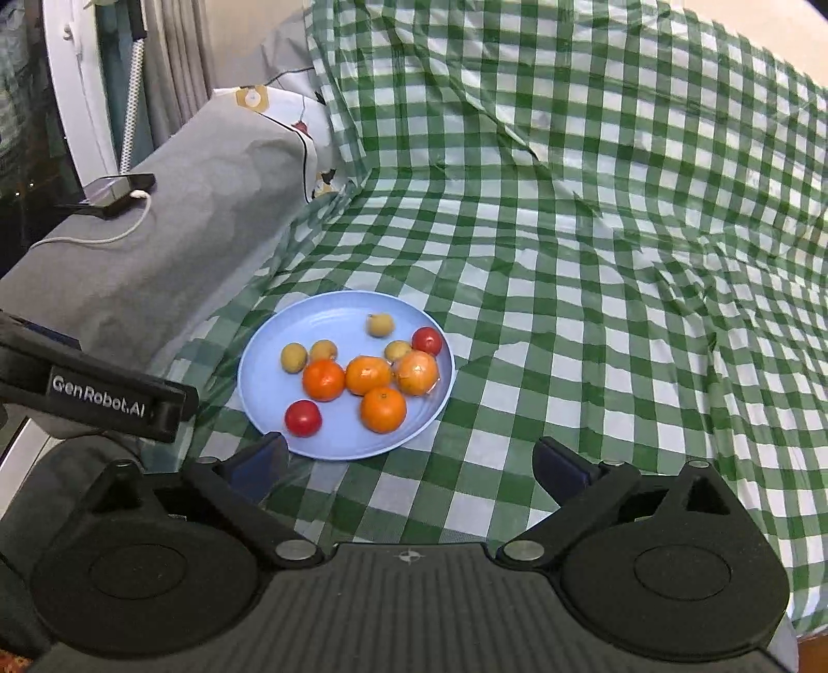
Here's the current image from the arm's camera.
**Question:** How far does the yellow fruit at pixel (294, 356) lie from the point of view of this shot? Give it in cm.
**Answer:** 35.1 cm

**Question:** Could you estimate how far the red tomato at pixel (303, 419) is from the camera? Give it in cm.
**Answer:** 30.5 cm

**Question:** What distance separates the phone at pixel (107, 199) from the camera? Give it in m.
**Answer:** 0.298 m

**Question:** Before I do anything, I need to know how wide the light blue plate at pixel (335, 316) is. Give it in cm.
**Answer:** 19.6 cm

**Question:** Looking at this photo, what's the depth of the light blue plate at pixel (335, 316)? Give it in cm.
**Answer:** 40.4 cm

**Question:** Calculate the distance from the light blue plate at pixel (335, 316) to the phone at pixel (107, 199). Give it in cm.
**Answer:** 29.5 cm

